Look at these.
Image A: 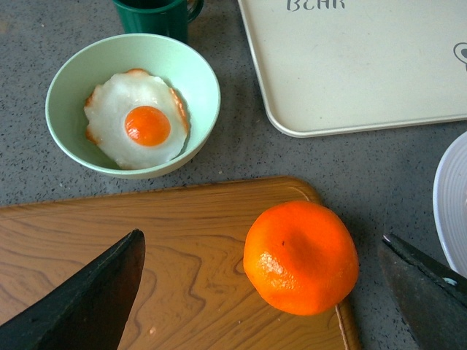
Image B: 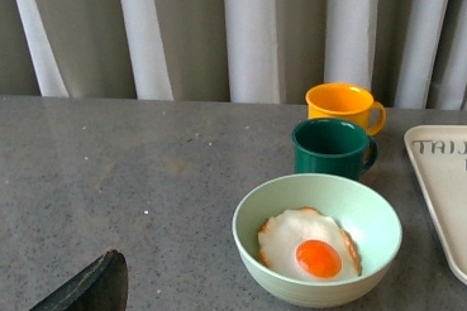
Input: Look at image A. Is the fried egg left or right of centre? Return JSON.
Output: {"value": "left"}
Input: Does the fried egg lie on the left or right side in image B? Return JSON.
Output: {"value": "right"}
